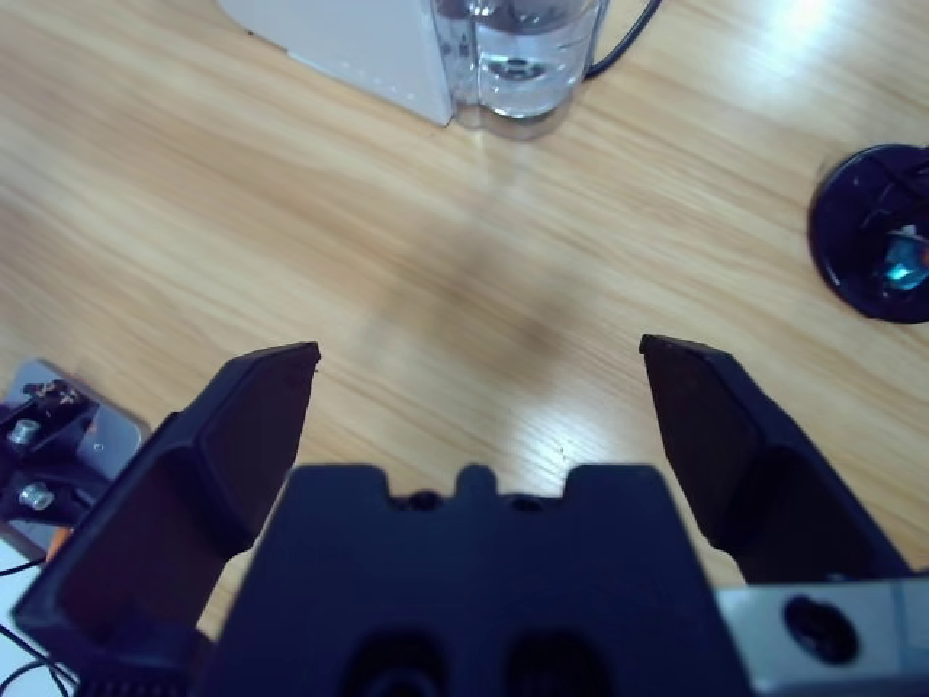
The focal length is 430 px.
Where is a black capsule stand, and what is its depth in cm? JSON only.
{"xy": [878, 234], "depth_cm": 24.3}
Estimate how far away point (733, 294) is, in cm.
26.5
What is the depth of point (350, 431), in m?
0.279
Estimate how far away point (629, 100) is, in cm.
27.4
